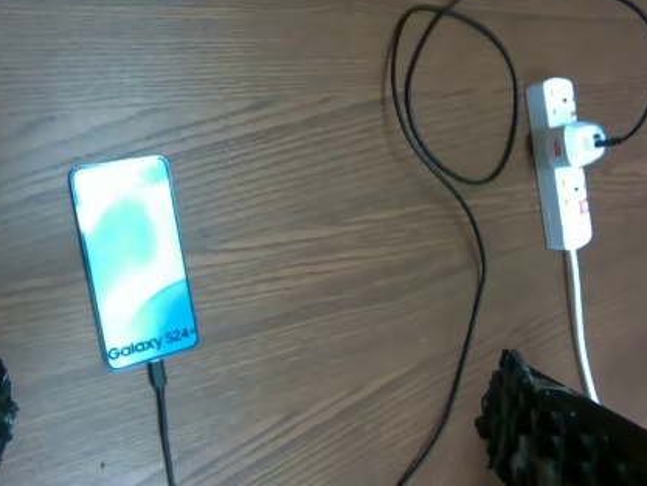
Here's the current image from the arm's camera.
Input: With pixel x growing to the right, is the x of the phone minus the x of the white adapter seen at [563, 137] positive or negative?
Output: Negative
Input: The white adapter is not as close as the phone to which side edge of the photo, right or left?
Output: Left
